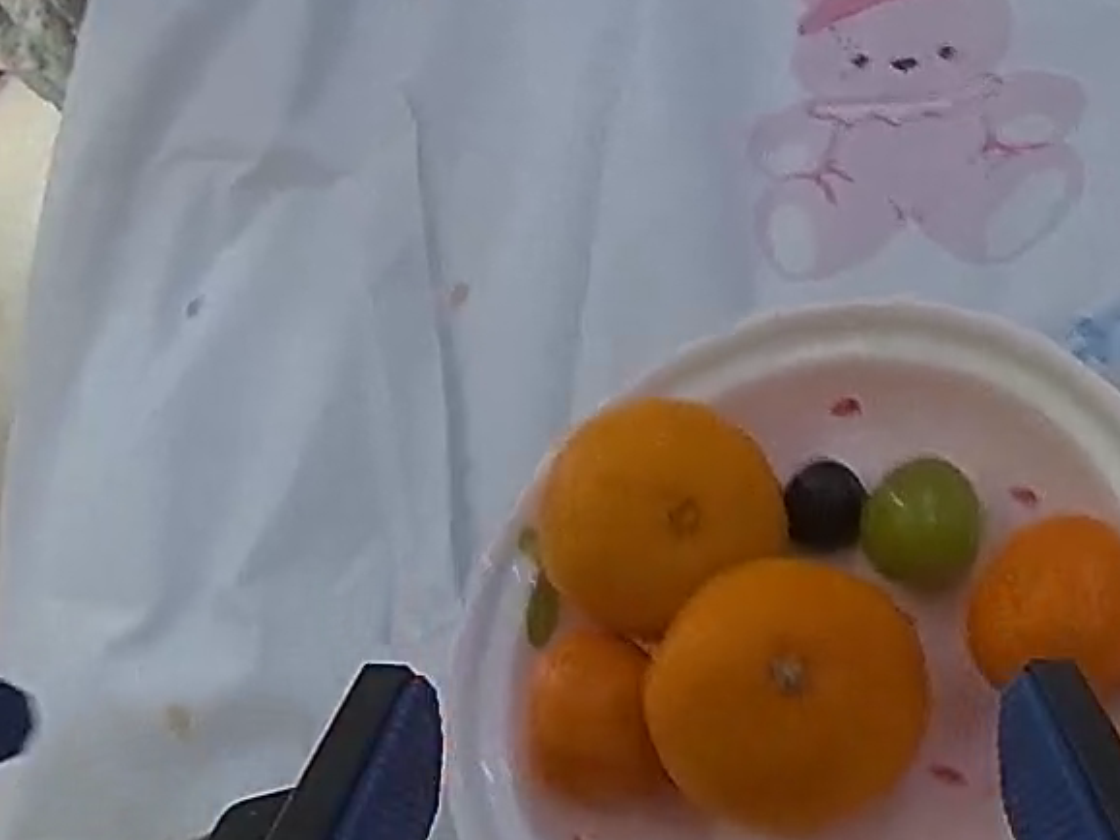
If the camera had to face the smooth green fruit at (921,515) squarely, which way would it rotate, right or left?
right
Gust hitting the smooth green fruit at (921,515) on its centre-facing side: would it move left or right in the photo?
right
